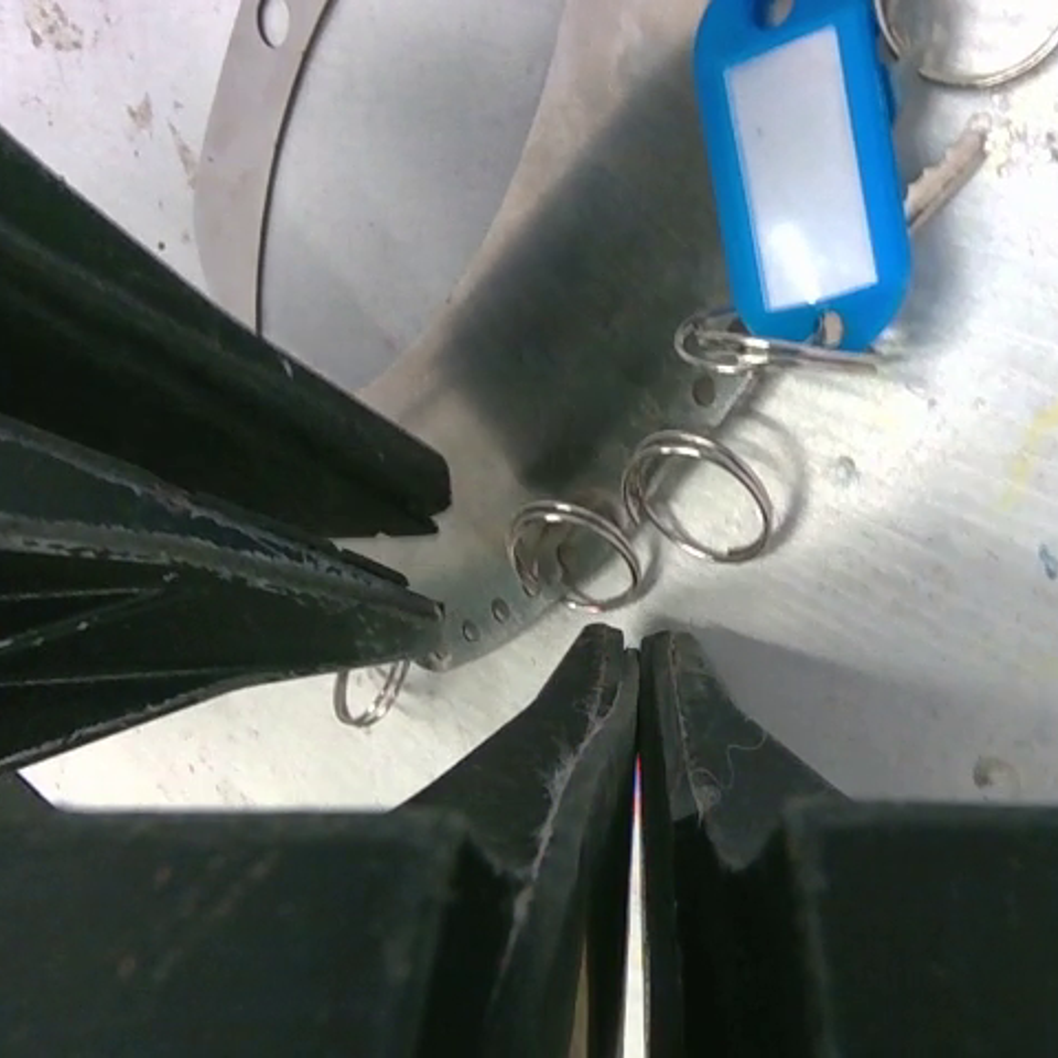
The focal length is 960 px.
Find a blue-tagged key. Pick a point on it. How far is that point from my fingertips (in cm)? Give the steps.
Where the fingertips would meet: pixel (637, 645), depth: about 14.9 cm
Blue-tagged key: pixel (790, 78), depth: about 11.2 cm
Forward = object depth - fingertip depth = 11.2 - 14.9 = -3.7 cm
Right of the fingertips: about 1.9 cm
Down from the fingertips: about -7.1 cm
Straight-line distance = sqrt(forward^2 + right^2 + down^2) = sqrt((-3.7)^2 + 1.9^2 + (-7.1)^2) = 8.2 cm
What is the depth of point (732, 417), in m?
0.138
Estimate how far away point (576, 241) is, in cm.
14.5
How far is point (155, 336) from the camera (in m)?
0.115
